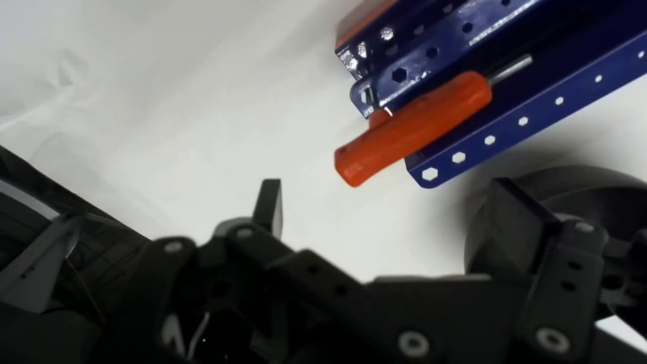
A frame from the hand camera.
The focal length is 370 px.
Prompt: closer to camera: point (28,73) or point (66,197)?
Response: point (28,73)

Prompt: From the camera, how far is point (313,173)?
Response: 332 mm

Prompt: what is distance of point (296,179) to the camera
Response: 337 mm

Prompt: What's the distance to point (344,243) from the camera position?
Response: 374 mm

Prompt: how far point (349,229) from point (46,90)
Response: 289 mm

